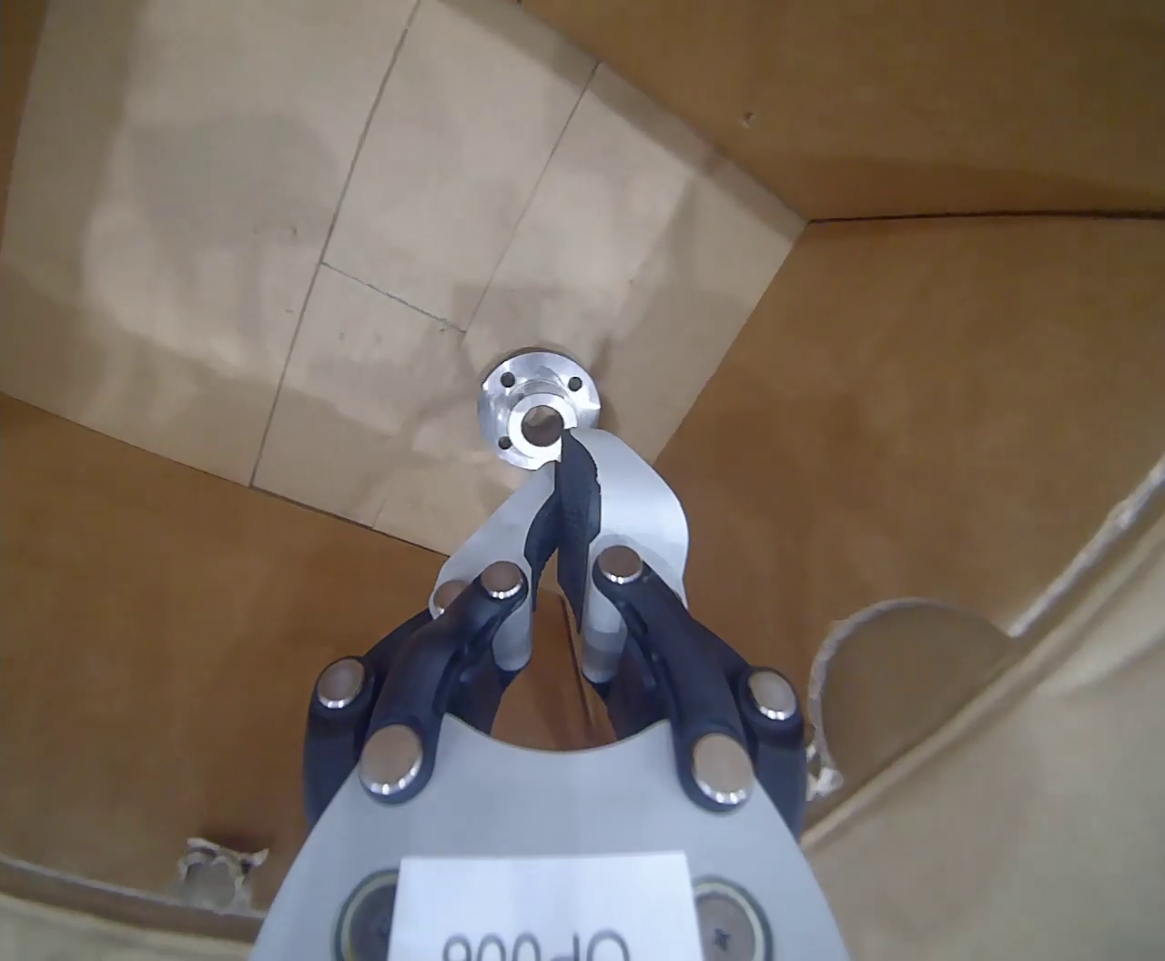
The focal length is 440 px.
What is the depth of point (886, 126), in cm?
10.4
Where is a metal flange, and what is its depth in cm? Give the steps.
Position in the image: (523, 400)
Edges: (493, 443), (579, 365)
Span in pixels = sqrt((579 - 493)^2 + (443 - 365)^2) = 116 px
True span: about 5.2 cm
Distance from the camera = focal length * true span / span in pixels = 440 * 5.2 / 116 = 19.7 cm
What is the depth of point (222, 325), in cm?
17.3
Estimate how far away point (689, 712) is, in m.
0.06
